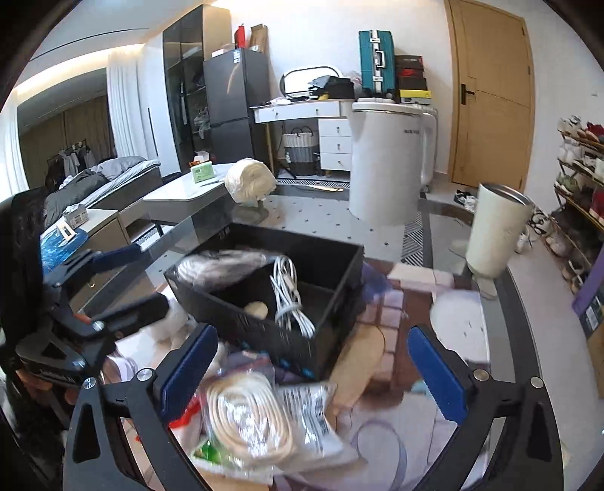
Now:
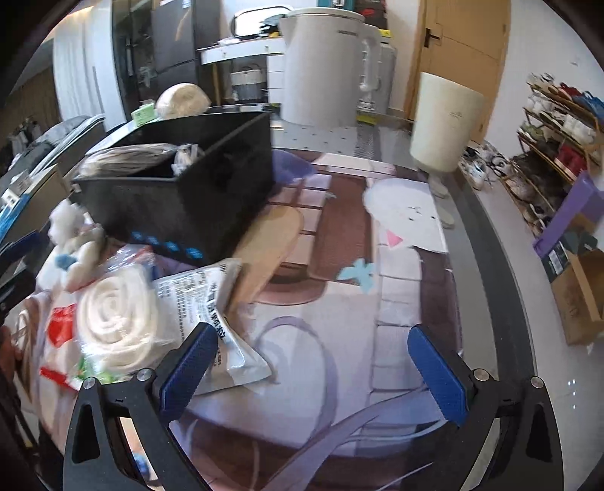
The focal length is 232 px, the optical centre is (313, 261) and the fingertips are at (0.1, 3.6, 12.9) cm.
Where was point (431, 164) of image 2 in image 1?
[484, 272]
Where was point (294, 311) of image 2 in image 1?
[380, 415]
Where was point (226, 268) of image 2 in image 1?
[328, 389]
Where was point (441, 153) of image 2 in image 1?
[493, 263]
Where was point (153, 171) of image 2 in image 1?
[251, 280]
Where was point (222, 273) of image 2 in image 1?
[326, 392]
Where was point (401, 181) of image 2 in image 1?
[458, 293]
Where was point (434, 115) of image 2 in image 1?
[489, 228]
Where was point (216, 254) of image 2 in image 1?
[320, 371]
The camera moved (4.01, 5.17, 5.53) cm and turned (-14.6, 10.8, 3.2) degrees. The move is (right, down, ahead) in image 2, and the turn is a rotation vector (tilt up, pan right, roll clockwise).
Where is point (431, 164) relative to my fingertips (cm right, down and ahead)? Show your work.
In image 1: (484, 272)
Lens distortion: too large to triangulate
Depth by eye ≈ 24.9 cm
Right of the camera ≈ 15.0 cm
Down from the camera ≈ -12.4 cm
Offset = (right, down, depth) - fingertips = (15.0, -12.4, 24.9) - (0.1, 3.6, 12.9) = (14.9, -16.0, 12.0) cm
Is that point where the fingertips would close? no
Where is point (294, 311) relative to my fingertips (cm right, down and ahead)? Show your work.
In image 1: (380, 415)
Lens distortion: too large to triangulate
Depth by eye ≈ 13.5 cm
Right of the camera = (x - centre x) × depth / focal length = (294 - 313) × 13.5 / 232 = -1.1 cm
Down from the camera = (y - centre y) × depth / focal length = (311 - 261) × 13.5 / 232 = 2.9 cm
Offset = (right, down, depth) - fingertips = (-1.1, 2.9, 13.5) - (0.1, 3.6, 12.9) = (-1.2, -0.7, 0.6) cm
Is that point where the fingertips would close? maybe
